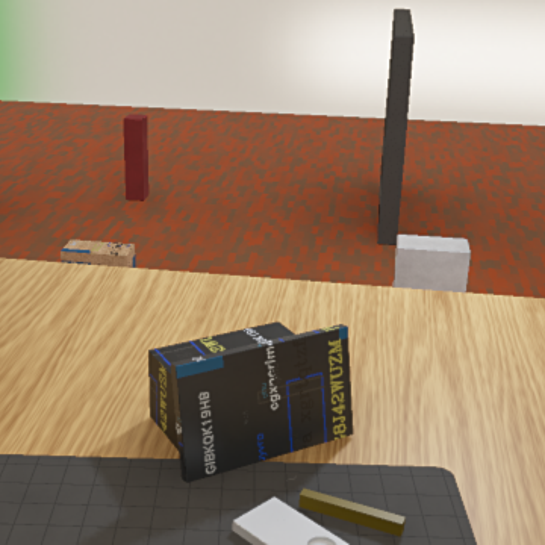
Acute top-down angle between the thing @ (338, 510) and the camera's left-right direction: 23 degrees
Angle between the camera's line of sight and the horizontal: 23 degrees
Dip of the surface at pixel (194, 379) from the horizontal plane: 79 degrees
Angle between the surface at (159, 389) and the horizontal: 90 degrees
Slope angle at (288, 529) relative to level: 0 degrees
